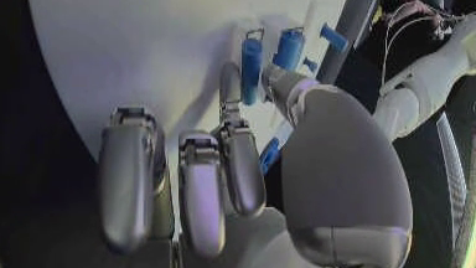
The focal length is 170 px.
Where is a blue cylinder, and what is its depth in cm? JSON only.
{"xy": [291, 42], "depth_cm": 13.8}
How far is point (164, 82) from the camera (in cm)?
9.5
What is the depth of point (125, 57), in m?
0.068
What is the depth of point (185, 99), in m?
0.116
